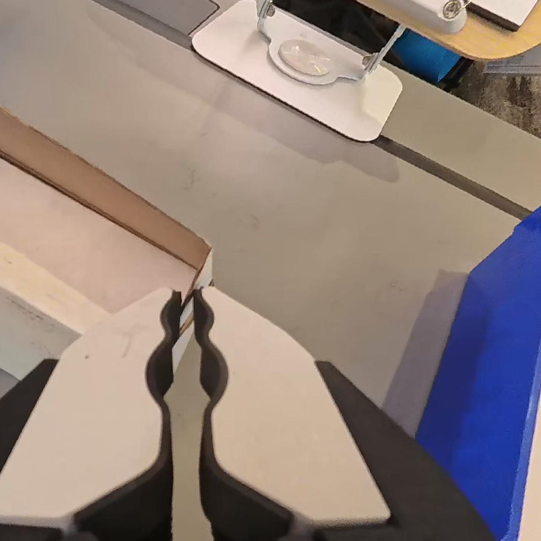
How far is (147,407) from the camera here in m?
0.076

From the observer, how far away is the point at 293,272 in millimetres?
339

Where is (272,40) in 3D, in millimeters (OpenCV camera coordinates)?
(-8, -257, 523)

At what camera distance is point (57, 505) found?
0.055m

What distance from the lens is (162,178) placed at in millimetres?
346

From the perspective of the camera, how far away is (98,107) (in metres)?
0.368

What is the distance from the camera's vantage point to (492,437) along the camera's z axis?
0.212m

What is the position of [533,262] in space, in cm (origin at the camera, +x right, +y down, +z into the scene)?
(16.1, 0.0, 30.5)

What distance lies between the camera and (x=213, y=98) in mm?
435

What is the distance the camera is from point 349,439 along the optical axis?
0.251ft

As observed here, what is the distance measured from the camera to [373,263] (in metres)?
0.377
